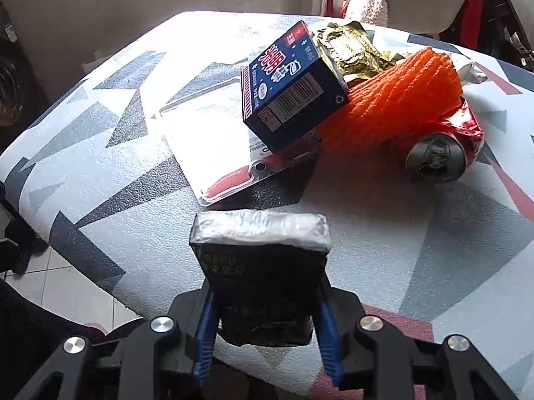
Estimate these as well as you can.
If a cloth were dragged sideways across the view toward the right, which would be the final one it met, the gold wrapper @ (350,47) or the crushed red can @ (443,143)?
The crushed red can.
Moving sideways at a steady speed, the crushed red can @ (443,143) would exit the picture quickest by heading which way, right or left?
Right.
